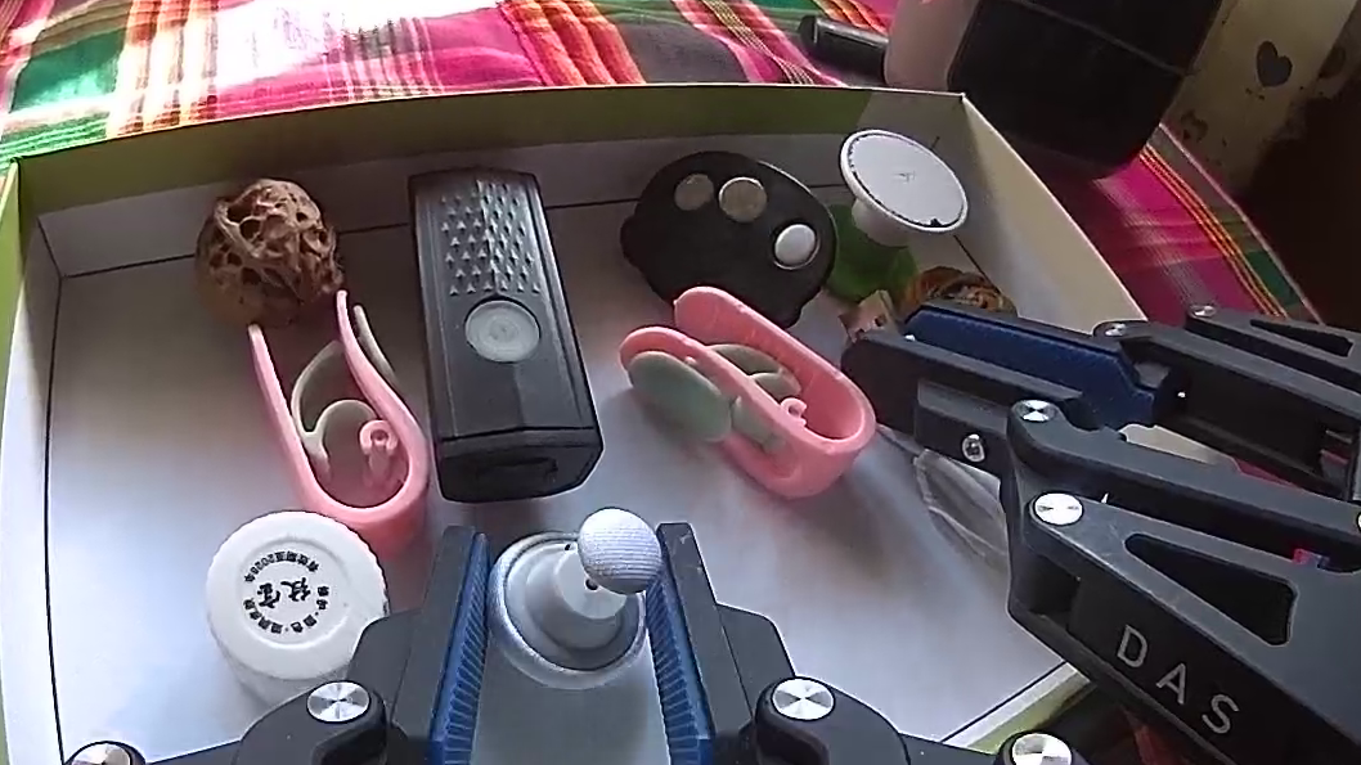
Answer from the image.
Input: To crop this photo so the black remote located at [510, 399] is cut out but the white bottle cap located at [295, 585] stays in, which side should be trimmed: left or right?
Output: right
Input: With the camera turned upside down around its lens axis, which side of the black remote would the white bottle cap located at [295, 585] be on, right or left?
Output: right
